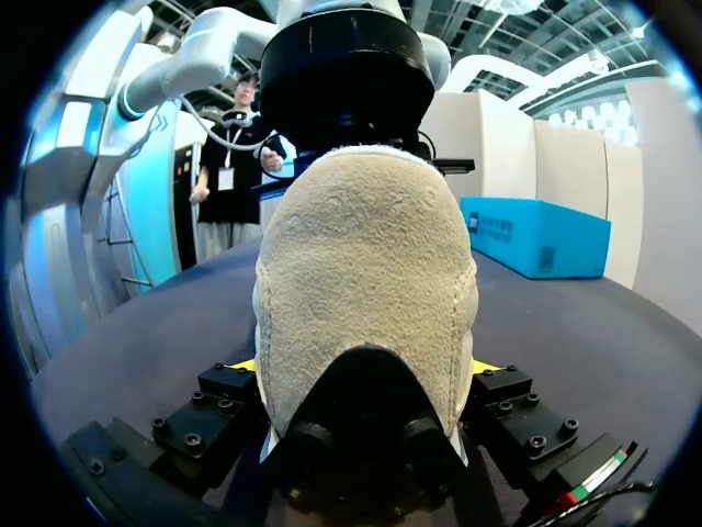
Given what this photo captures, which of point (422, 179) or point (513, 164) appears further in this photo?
point (513, 164)

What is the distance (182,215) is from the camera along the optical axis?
1956 mm

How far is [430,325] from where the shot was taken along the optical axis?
0.065 m

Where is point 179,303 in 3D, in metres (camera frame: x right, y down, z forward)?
(-0.241, 0.043, 0.224)

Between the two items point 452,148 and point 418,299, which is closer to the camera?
point 418,299

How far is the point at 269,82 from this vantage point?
6.4cm

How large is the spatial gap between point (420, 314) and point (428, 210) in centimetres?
3.1

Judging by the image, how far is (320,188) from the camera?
0.065m

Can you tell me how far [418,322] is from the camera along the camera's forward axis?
64 mm

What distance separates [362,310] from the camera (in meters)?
0.063

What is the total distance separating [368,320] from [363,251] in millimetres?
19

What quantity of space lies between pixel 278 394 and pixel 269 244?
0.163 feet

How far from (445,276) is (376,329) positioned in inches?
1.06

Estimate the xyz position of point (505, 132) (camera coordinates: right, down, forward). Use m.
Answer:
(1.128, -1.119, 1.377)

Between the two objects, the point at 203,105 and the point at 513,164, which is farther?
the point at 203,105

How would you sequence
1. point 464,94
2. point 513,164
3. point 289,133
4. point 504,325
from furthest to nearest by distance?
point 513,164 > point 464,94 > point 504,325 > point 289,133

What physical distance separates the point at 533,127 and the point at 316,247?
2527 mm

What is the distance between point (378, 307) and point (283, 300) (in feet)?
0.093

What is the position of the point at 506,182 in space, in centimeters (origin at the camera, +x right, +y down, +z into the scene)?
(112.0, -69.9, 150.7)

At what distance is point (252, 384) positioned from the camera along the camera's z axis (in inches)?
2.95

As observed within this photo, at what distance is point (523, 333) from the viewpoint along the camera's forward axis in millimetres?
185

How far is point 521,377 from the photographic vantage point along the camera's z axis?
7.0cm

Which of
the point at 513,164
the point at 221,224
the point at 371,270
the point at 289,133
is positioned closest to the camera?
the point at 371,270
